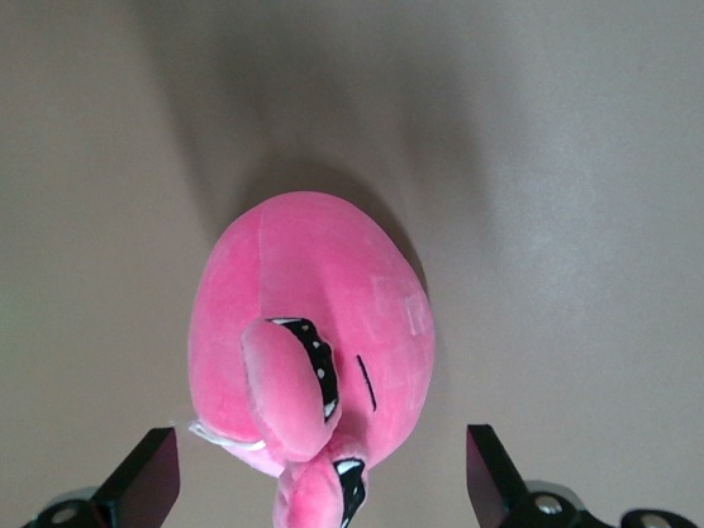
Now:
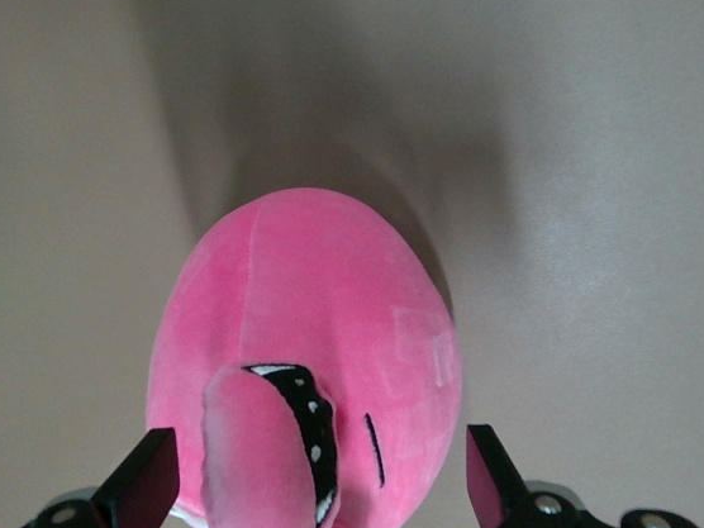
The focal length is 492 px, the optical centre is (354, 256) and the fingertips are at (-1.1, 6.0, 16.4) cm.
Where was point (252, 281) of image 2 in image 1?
[263, 265]
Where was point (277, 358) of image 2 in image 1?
[288, 315]
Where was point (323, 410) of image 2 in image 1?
[324, 348]
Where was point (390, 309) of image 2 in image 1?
[369, 277]
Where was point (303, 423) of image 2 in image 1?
[310, 352]
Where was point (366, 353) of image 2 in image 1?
[353, 311]
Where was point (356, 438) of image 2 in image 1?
[351, 373]
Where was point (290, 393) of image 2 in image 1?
[299, 334]
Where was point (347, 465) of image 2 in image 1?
[346, 393]
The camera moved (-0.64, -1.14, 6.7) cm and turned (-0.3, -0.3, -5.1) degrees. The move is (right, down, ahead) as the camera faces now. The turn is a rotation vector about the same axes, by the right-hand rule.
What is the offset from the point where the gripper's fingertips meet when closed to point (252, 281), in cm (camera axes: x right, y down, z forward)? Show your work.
In image 1: (263, 265)
Lens distortion: small
Without the rotation = (263, 265) rotated by (0.3, 0.3, 5.1) degrees = (265, 254)
Parallax in y = 254 - 281 = -27 px
Pixels from centre = 254 - 256 = -2 px
Depth = (focal length · move down - pixels from centre · move ahead) / parallax = (492 · (-1.14) - (-2) · 6.7) / (-27) = (-560.88 - (-13.4)) / (-27) = -547.48 / (-27) = 20.3 cm
Right of the camera = (x - centre x) · depth / focal length = (252 - 354) · 20.3 / 492 = -4.2 cm
Down from the camera = (y - centre y) · depth / focal length = (281 - 256) · 20.3 / 492 = 1.0 cm
Offset = (right, down, depth) - fingertips = (-4.2, 1.0, 20.3) - (-1.1, 6.0, 16.4) = (-3.1, -5.0, 3.9) cm
Would closing now pinch that exact spot? no
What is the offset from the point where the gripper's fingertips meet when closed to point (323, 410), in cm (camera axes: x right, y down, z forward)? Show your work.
In image 1: (324, 348)
Lens distortion: small
Without the rotation = (324, 348) rotated by (0.3, 0.3, 5.1) degrees = (319, 342)
Parallax in y = 342 - 410 = -68 px
Pixels from centre = 342 - 256 = 86 px
Depth = (focal length · move down - pixels from centre · move ahead) / parallax = (492 · (-1.14) - 86 · 6.7) / (-68) = (-560.88 - 576.2) / (-68) = -1137.08 / (-68) = 16.7 cm
Right of the camera = (x - centre x) · depth / focal length = (323 - 354) · 16.7 / 492 = -1.1 cm
Down from the camera = (y - centre y) · depth / focal length = (410 - 256) · 16.7 / 492 = 5.2 cm
Offset = (right, down, depth) - fingertips = (-1.1, 5.2, 16.7) - (-1.1, 6.0, 16.4) = (0.0, -0.8, 0.3) cm
Would closing now pinch that exact spot? yes
